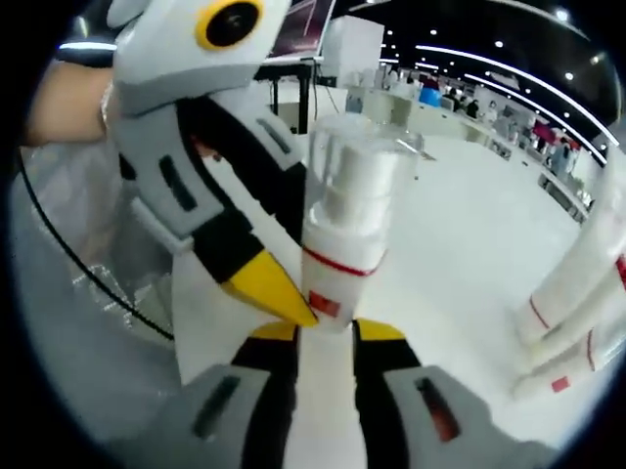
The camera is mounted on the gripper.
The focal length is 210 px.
**Given the bottle at (344, 244) and pixel (279, 255), return the one closer to the camera. Tell me briefly.**
The bottle at (344, 244) is nearer the lens.

**Say the depth of pixel (254, 103). Roughly is fine. Tell me briefly.**
About 95 millimetres.

**Please compare pixel (192, 360) and pixel (327, 112) and say which is nearer to the camera. Tell me briefly.**
Pixel (192, 360) is in front.

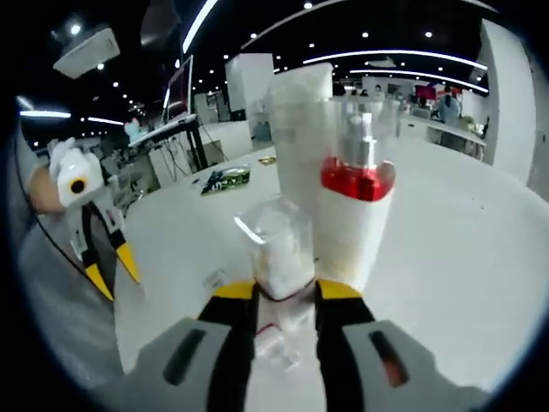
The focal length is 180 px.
**Given pixel (257, 94) and the pump bottle at (356, 215), return the one closer to the camera. Tell me briefly.**
The pump bottle at (356, 215) is nearer the lens.

**Say the depth of pixel (399, 152). Roughly is fine. Tell me briefly.**
About 509 millimetres.

**Please compare pixel (184, 158) and pixel (228, 143) and say which is nearer to the camera. Tell me briefly.**
Pixel (184, 158) is in front.

